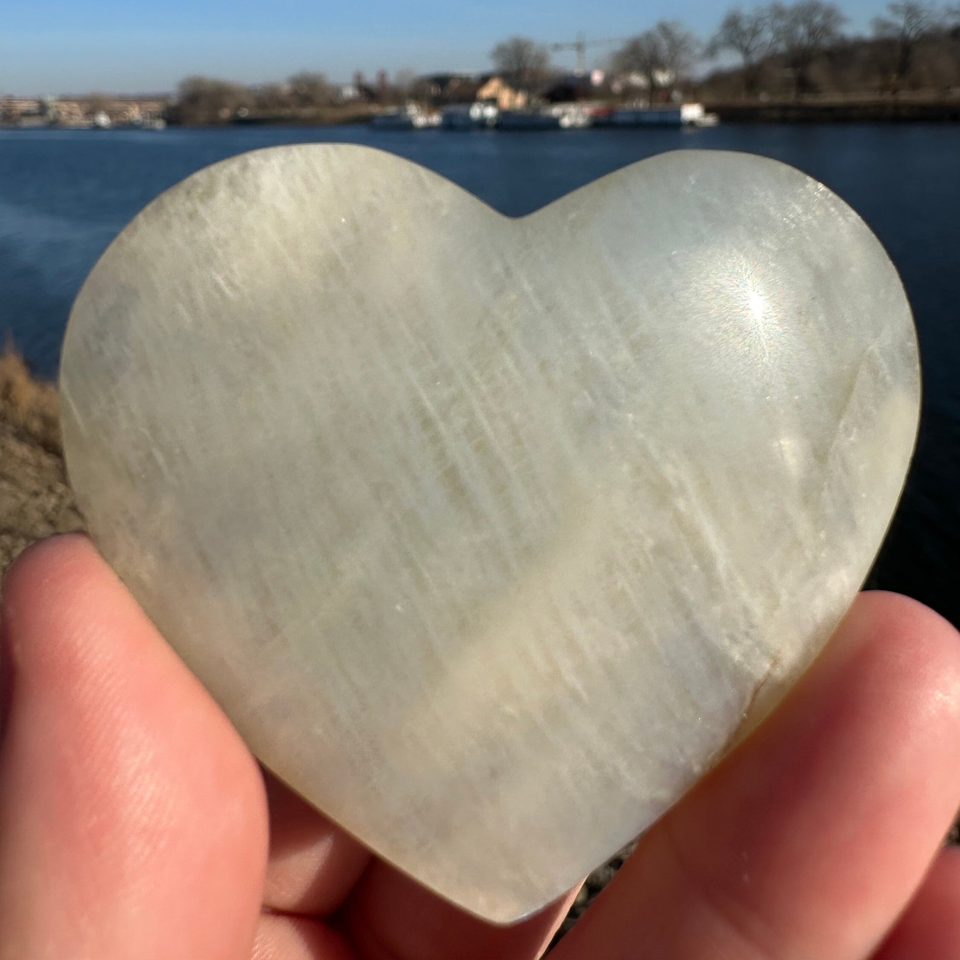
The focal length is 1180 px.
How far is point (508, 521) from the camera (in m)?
0.098
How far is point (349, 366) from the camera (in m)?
0.099
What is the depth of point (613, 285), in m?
0.099
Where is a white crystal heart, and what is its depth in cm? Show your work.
Location: (494, 479)
Edges: (73, 473), (897, 491)
Size in pixels = sqrt((897 - 73)^2 + (491 - 473)^2) = 824 px
True size ≈ 6.9 cm
Distance = focal length * true size / size in pixels = 1180 * 6.9 / 824 = 9.9 cm
